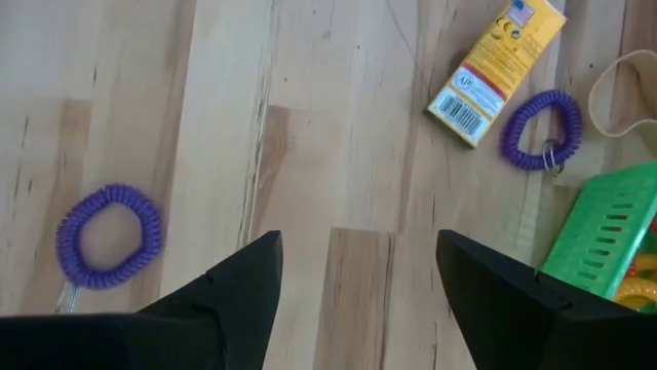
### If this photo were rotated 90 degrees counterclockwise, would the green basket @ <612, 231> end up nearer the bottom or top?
top

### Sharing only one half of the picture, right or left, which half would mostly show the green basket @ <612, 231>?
right

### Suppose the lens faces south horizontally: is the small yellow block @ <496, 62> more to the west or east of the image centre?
west

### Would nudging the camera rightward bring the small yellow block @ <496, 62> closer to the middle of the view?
yes

